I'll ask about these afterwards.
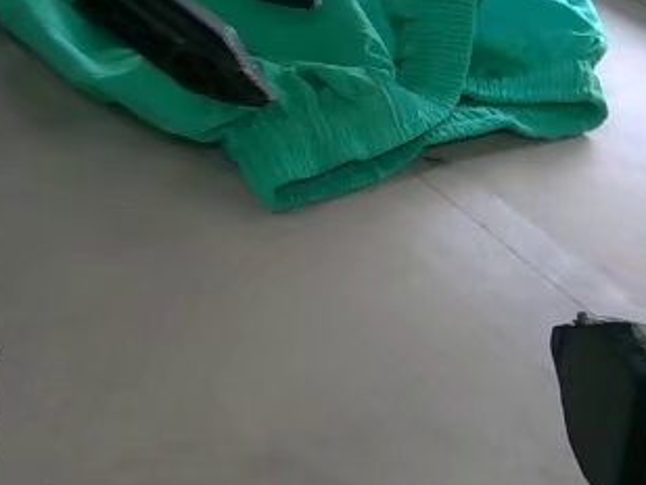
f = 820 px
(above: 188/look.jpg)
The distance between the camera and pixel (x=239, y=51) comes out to 296 mm.
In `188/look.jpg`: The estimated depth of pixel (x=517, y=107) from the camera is 374 mm.
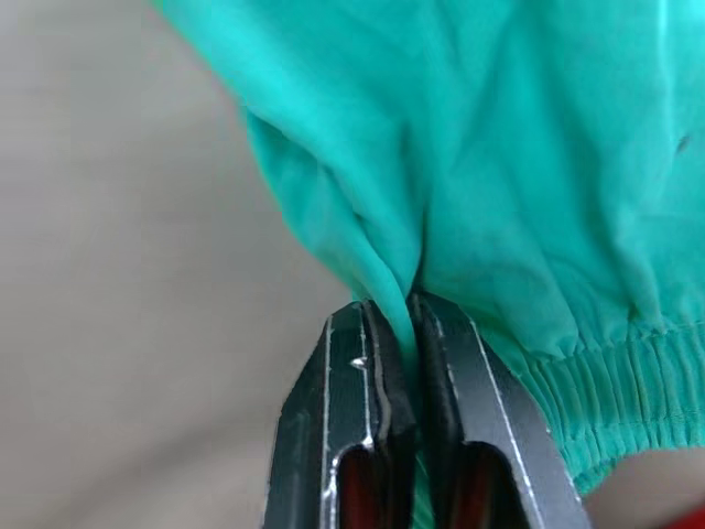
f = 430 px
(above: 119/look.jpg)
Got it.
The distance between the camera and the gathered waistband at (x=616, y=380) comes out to 93 mm.
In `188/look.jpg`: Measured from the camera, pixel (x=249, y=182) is 313 mm away.
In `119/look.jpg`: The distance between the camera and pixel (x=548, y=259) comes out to 91 mm.
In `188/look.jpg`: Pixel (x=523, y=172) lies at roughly 339 mm from the camera.
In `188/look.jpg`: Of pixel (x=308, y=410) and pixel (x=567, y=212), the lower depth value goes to pixel (x=308, y=410).
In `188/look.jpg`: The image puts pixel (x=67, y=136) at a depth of 325 mm.
